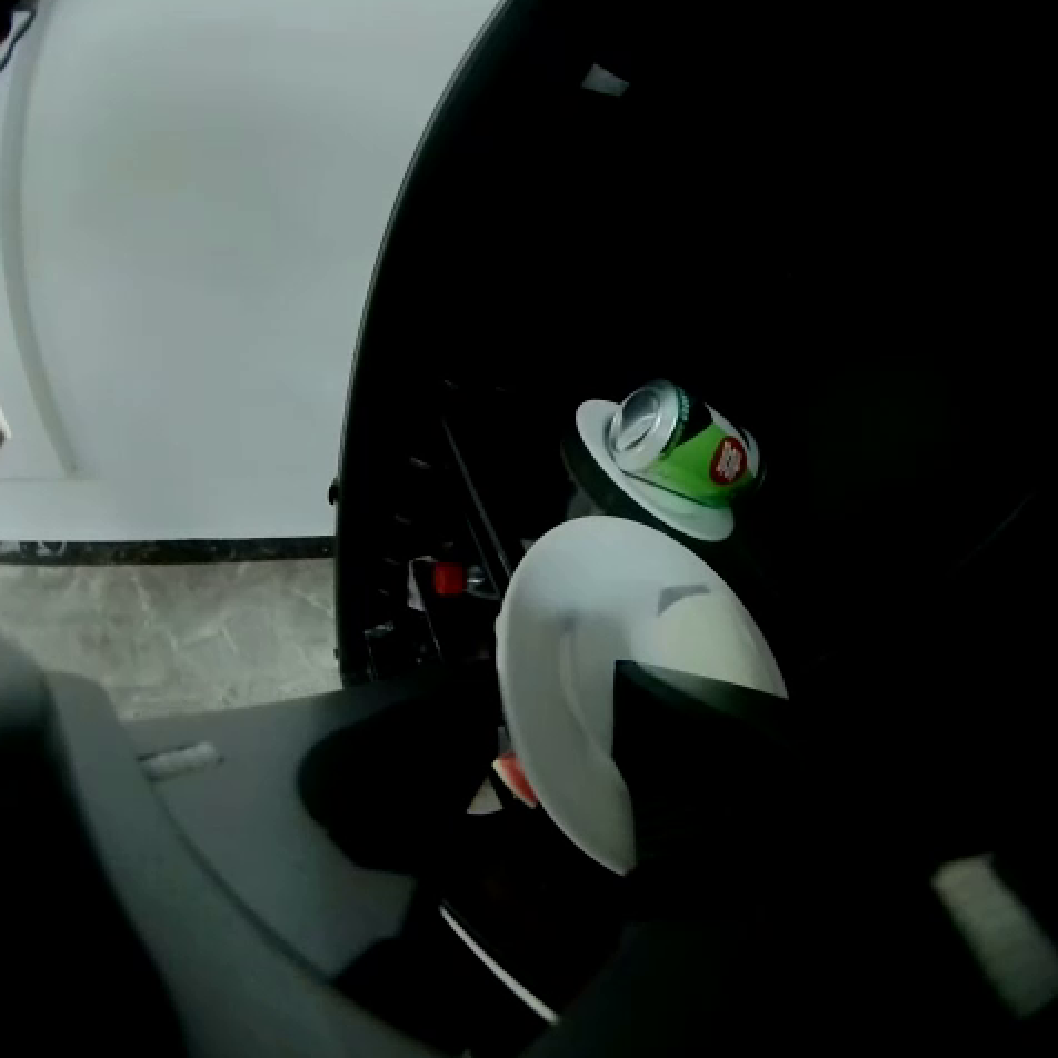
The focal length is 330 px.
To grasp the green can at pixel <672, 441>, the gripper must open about 6 cm.
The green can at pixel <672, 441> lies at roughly 19 cm from the camera.
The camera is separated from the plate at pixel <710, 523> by 22 cm.
